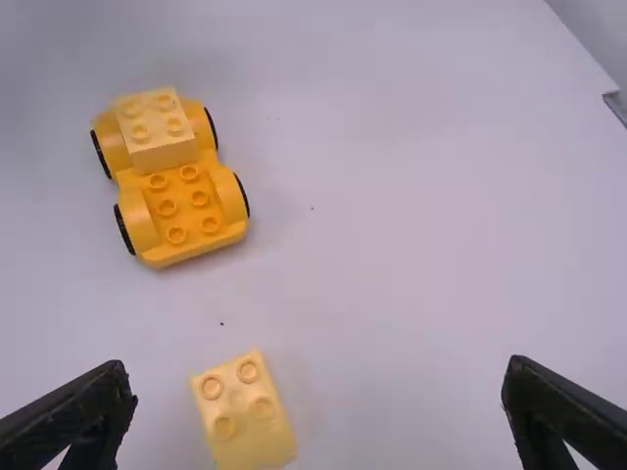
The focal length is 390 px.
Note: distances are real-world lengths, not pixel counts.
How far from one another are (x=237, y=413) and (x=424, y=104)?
244 mm

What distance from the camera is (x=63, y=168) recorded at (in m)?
0.209

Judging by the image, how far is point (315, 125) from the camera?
256mm

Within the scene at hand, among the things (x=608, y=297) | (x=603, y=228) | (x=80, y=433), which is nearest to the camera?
(x=80, y=433)

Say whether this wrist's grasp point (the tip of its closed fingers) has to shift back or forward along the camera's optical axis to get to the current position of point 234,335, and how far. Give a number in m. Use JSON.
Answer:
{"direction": "forward", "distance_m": 0.092}

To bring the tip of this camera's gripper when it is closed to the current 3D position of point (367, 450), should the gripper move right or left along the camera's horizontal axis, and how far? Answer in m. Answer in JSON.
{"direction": "right", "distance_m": 0.024}

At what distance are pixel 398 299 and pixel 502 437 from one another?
84mm

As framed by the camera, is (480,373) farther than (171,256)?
Yes

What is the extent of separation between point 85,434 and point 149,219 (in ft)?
0.355

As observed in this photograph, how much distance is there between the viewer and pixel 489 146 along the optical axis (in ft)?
0.914

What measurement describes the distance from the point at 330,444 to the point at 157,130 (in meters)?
0.167

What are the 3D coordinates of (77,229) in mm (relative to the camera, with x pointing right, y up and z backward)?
(-121, 5, -195)

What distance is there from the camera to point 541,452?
80 mm

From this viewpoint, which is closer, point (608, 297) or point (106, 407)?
point (106, 407)

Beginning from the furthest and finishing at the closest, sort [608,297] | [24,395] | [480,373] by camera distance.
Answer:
[608,297]
[480,373]
[24,395]

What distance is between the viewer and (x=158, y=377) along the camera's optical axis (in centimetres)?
17.2

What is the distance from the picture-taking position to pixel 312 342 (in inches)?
7.57

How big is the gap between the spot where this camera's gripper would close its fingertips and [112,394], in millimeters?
48

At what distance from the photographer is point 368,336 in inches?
7.83

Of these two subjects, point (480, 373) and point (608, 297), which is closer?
point (480, 373)

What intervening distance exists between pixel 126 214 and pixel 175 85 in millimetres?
120

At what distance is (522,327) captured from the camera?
0.218m

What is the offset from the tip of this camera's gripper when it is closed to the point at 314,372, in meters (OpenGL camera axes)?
(-0.001, -0.030, -0.091)

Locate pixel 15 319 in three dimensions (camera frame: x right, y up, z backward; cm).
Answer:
(-13.5, -3.6, -17.2)

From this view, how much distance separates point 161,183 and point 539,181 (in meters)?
0.251

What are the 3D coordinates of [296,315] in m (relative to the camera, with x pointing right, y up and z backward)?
(-0.009, -0.039, -0.197)

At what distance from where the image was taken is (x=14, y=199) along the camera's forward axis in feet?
0.644
